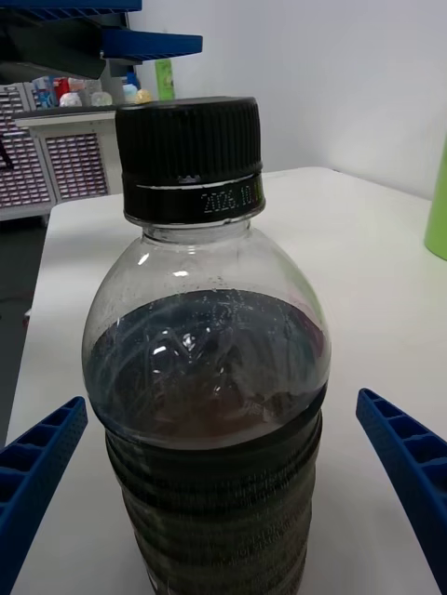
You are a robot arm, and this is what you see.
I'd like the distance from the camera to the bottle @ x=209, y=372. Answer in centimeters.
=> approximately 8.2 cm
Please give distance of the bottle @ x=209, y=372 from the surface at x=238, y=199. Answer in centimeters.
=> approximately 3.9 cm
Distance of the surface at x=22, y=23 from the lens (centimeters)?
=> approximately 25.9 cm
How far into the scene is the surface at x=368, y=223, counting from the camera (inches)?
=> approximately 20.5 in
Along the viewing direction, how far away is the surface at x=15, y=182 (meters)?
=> approximately 2.929 m
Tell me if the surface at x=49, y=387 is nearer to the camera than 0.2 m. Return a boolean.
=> false
